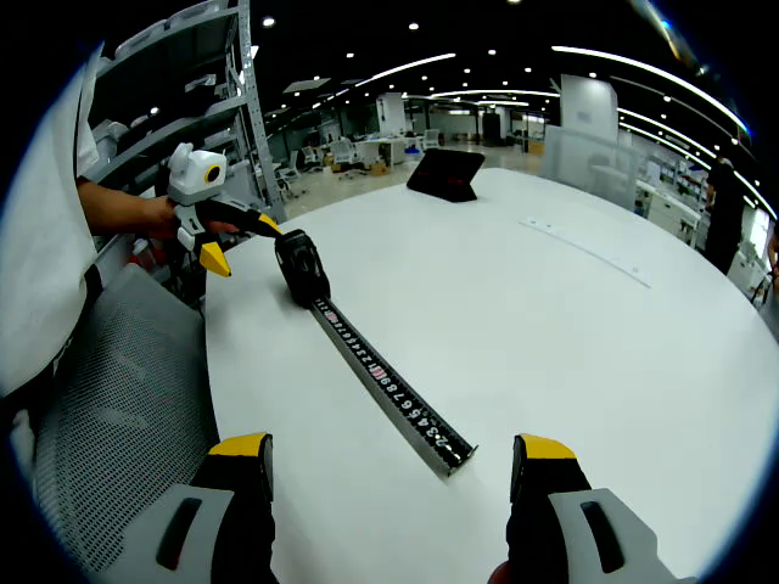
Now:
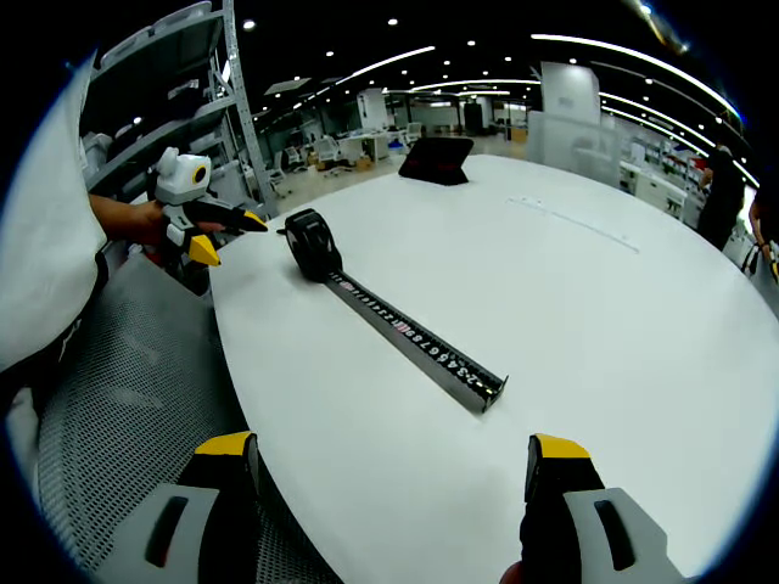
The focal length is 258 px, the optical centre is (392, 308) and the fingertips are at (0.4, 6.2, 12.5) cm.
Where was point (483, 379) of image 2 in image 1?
[453, 442]
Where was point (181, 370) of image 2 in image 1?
[167, 389]
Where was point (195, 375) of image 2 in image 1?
[179, 395]
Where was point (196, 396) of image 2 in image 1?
[179, 416]
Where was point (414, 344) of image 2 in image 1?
[387, 395]
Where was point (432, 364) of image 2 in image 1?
[402, 419]
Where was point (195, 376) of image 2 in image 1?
[179, 396]
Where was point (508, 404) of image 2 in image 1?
[475, 470]
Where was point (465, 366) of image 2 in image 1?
[436, 426]
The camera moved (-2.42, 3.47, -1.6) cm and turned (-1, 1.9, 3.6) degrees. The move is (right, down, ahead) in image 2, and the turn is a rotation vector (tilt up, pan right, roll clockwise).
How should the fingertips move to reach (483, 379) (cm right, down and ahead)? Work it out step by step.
Same point in image 1: (453, 442)
Lens distortion: too large to triangulate
Estimated depth ≈ 17.3 cm
Right of the camera ≈ 6.6 cm
Down from the camera ≈ 5.1 cm
From the fingertips = (right, down, depth) - fingertips = (6.6, 5.1, 17.3) - (0.4, 6.2, 12.5) = (6.2, -1.1, 4.8) cm
If I closed now, would that point be between the fingertips? no
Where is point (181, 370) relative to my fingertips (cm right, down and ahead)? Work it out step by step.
Same point in image 1: (167, 389)
Lens distortion: too large to triangulate
Estimated depth ≈ 19.7 cm
Right of the camera ≈ -21.9 cm
Down from the camera ≈ 6.4 cm
From the fingertips = (right, down, depth) - fingertips = (-21.9, 6.4, 19.7) - (0.4, 6.2, 12.5) = (-22.3, 0.2, 7.2) cm
If I closed now, would that point be between the fingertips? no
